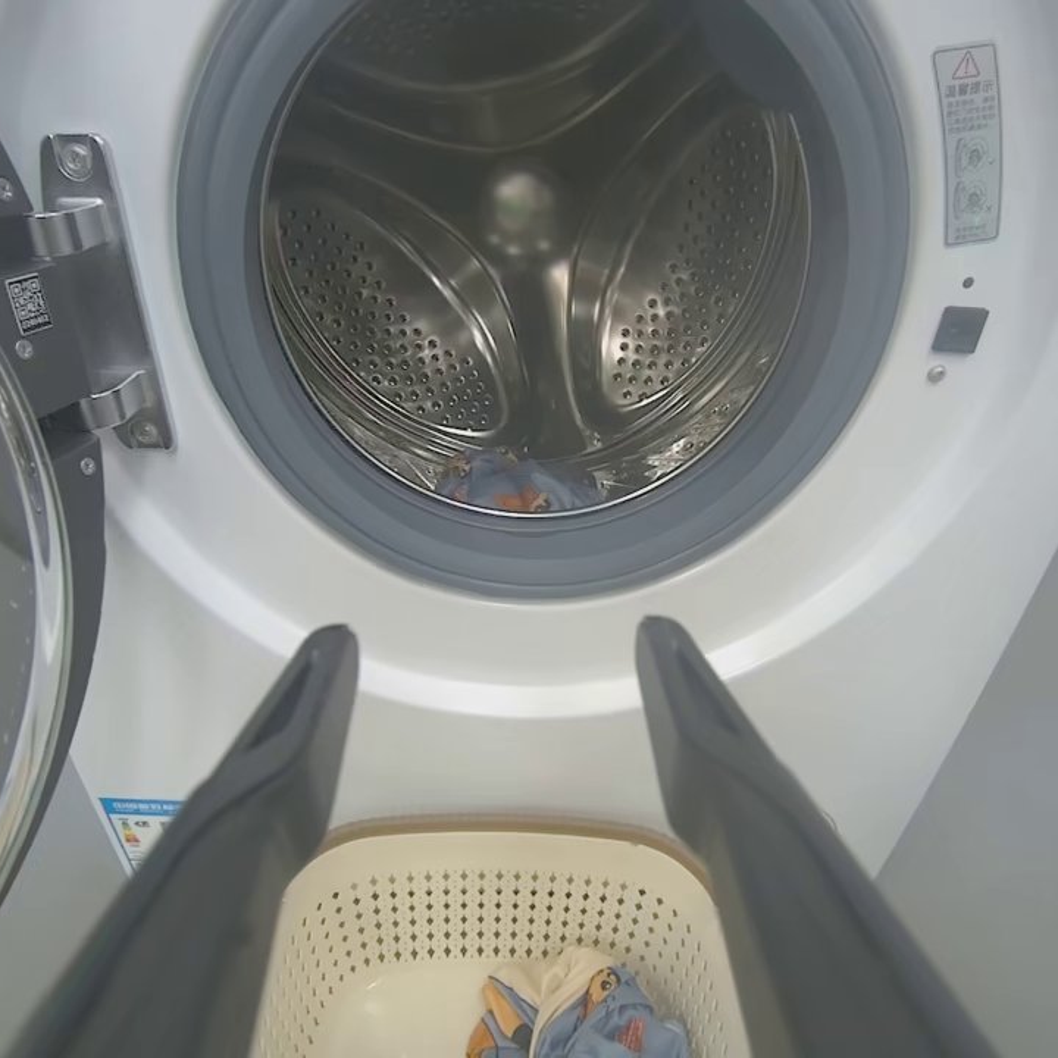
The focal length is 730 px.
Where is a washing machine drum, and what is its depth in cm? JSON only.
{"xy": [579, 200], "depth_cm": 61.8}
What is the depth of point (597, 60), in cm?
54.8
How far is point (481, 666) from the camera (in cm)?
44.4
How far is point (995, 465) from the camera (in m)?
0.364
